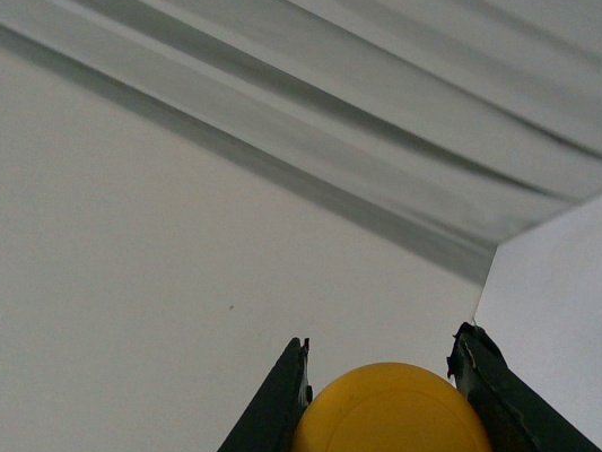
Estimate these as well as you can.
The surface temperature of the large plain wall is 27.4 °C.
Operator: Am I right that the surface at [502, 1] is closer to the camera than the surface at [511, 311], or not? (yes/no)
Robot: yes
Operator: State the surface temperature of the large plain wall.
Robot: The large plain wall has a surface temperature of 27.4 °C.
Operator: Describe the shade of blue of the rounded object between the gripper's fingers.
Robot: It's yellow-orange, not blue
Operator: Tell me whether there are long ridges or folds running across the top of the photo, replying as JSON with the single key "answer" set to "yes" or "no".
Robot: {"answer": "yes"}
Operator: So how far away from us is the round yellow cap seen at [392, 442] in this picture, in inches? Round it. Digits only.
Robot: 3
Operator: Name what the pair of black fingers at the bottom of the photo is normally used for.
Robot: gripping and holding objects
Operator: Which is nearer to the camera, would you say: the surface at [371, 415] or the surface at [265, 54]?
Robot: surface at [371, 415]
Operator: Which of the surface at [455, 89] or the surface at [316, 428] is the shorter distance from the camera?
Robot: surface at [316, 428]
